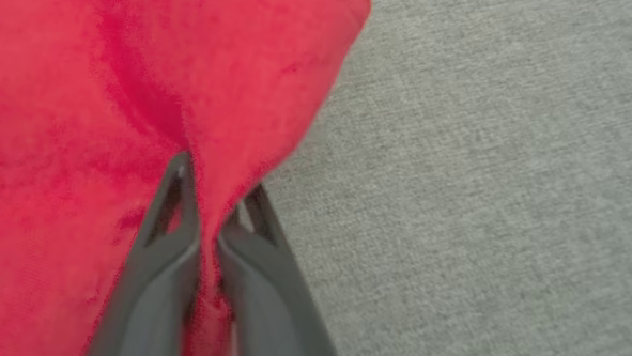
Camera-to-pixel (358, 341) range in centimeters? 13.4 centimetres
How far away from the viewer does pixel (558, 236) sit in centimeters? 15.4 centimetres
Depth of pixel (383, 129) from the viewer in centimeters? 15.6 centimetres
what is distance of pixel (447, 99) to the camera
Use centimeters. 16.4 centimetres
